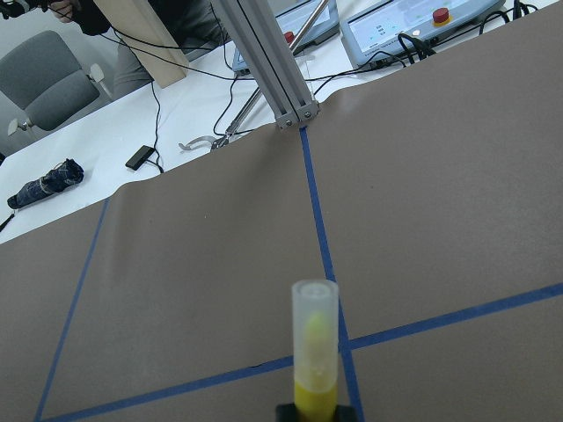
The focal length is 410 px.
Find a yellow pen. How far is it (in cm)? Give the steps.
Pixel: (315, 296)
Opposite edges: (294, 351), (337, 351)
Apparent size = 337 − 294 = 43 px
Real size ≈ 1.6 cm
Depth = focal length × real size / apparent size = 410 × 1.6 / 43 = 15.3 cm
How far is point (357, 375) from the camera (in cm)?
36.6
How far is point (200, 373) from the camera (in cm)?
44.0
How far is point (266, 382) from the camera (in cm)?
40.0
